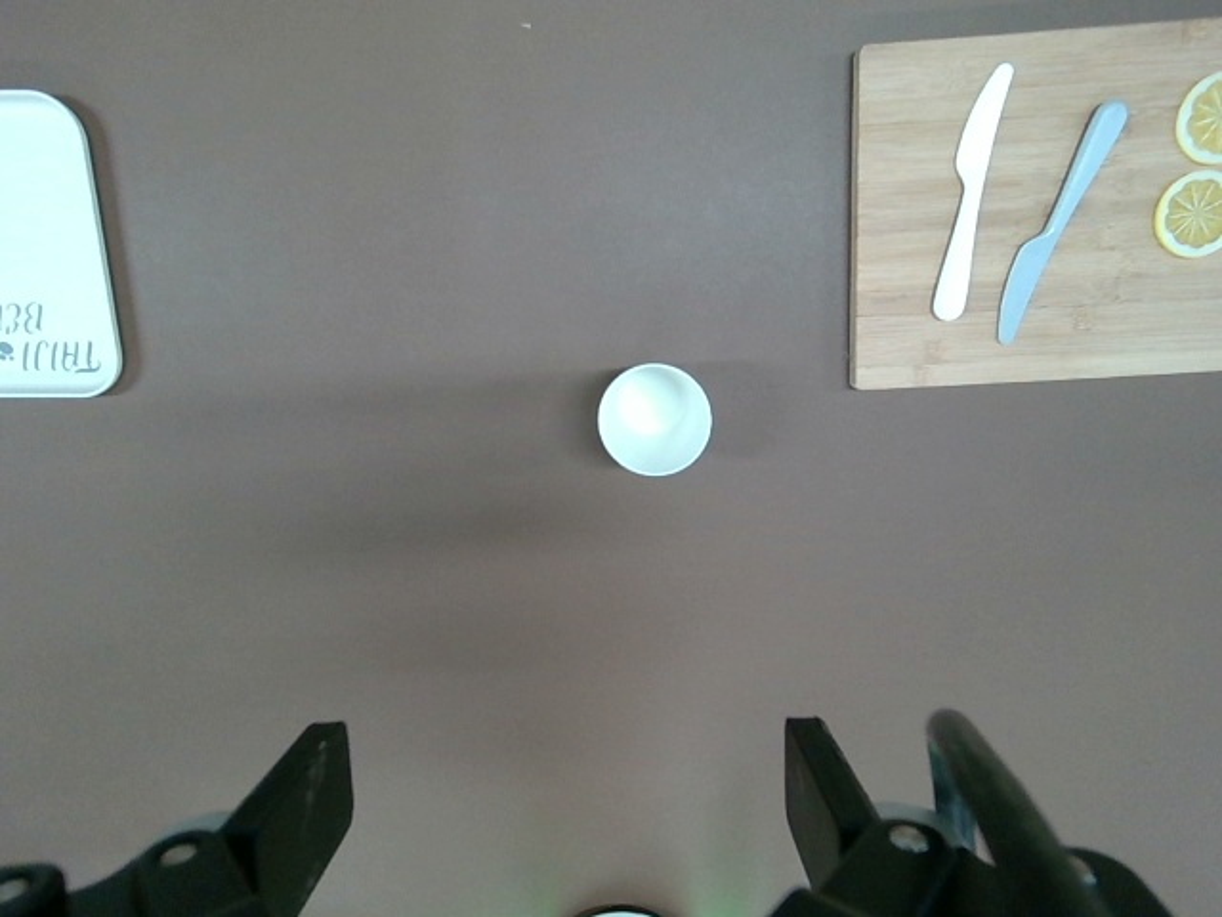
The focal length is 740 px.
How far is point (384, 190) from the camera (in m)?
0.541
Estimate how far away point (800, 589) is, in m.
0.604
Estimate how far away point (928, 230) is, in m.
0.525
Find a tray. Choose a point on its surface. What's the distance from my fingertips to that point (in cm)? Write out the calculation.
Where the fingertips would meet: at (566, 730), depth ~ 16.4 cm
Tray: at (48, 249), depth ~ 55.4 cm
Ahead = object depth - fingertip depth = 55.4 - 16.4 = 39.0 cm
Right of the fingertips ~ -41.8 cm
Down from the fingertips ~ -22.0 cm
Distance = sqrt(ahead**2 + right**2 + down**2) = sqrt(39.0**2 + (-41.8)**2 + (-22.0)**2) = 61.3 cm
